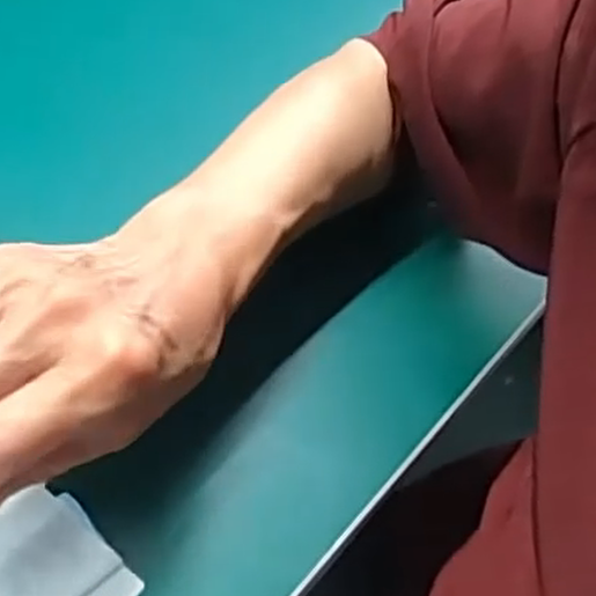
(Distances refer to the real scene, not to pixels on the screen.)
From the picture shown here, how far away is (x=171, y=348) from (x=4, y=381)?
2.36 inches

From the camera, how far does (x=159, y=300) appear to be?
307mm

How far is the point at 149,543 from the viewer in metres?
0.337

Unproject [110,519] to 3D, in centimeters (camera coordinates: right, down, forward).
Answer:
(-7.5, 8.8, 33.8)

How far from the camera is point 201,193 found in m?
0.370

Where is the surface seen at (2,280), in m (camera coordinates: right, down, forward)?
(-0.101, -0.006, 0.282)

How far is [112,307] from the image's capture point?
282 millimetres

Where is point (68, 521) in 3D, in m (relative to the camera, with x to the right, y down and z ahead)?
(-0.090, 0.087, 0.331)

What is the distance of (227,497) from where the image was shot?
0.361 metres

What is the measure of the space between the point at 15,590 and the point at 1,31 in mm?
514

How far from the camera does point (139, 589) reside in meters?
0.321

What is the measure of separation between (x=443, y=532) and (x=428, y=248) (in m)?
0.156

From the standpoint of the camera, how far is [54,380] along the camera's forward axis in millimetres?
265

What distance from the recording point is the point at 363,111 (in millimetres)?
439

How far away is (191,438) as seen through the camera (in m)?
0.370
